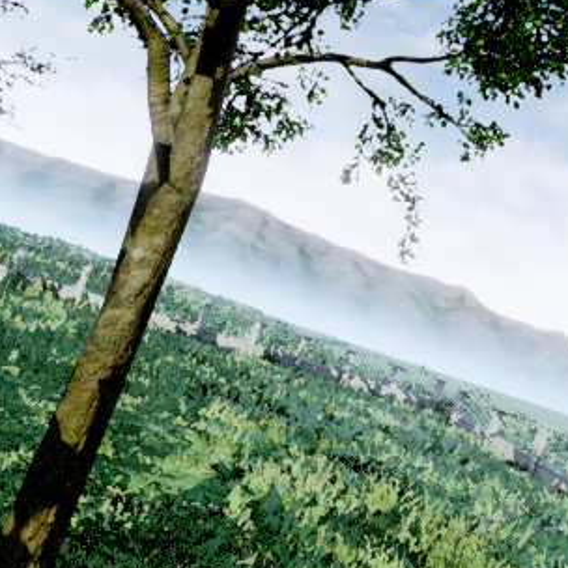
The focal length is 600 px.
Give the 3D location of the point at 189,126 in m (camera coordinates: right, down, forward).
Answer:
(-1.37, -2.34, 8.50)

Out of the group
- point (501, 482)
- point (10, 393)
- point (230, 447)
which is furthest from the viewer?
point (501, 482)

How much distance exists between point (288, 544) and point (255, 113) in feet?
72.6

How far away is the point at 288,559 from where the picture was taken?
12215 millimetres

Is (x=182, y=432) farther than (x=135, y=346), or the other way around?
(x=182, y=432)

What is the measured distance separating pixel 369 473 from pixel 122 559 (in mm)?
10665

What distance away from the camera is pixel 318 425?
2365 cm

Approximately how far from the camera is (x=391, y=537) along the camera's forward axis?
49.1 feet

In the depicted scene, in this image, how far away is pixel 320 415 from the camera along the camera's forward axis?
25.3 metres

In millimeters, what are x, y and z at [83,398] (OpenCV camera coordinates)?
(-2592, 1407, 8153)

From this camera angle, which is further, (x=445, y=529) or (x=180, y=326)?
(x=180, y=326)

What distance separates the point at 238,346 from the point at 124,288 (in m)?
25.7

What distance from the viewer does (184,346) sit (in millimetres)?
30505

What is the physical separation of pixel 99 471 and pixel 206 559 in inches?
130

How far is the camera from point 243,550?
12406mm

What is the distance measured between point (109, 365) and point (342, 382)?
1095 inches

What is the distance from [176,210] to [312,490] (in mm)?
10228

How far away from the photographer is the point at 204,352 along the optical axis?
30386 millimetres

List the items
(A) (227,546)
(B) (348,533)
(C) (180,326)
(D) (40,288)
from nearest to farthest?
(A) (227,546), (B) (348,533), (D) (40,288), (C) (180,326)

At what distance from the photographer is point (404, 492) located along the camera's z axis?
1798 centimetres

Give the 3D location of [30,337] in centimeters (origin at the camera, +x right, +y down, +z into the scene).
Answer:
(-854, 161, 2097)

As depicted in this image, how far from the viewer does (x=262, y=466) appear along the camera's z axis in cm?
1704
